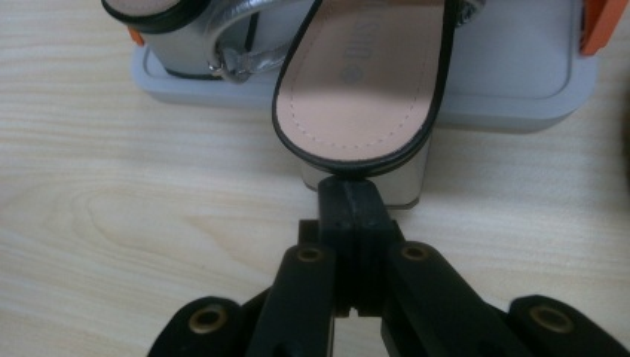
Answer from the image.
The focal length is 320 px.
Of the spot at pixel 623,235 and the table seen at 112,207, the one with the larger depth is the table seen at 112,207.
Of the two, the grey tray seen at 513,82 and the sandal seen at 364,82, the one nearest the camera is the sandal.
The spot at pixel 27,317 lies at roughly 187 millimetres from the camera.
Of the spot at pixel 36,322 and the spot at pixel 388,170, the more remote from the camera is the spot at pixel 36,322.
